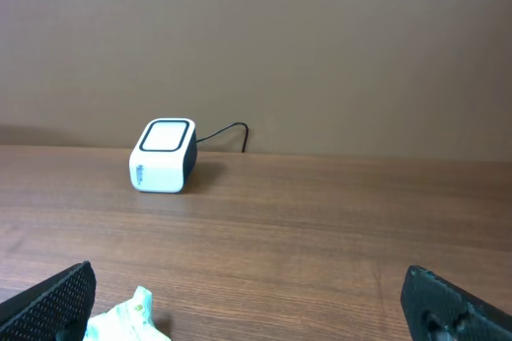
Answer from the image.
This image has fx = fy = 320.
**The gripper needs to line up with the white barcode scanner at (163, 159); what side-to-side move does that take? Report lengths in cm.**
Close to 13.4 cm left.

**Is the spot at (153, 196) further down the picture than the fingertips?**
No.

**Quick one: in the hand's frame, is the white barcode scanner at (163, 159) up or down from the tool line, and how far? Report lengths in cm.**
It's 12.8 cm down in the gripper's frame.

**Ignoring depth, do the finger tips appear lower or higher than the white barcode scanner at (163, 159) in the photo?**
In the photo, the finger tips appear lower than the white barcode scanner at (163, 159).

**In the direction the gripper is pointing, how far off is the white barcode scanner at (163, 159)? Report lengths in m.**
Approx. 0.377 m.

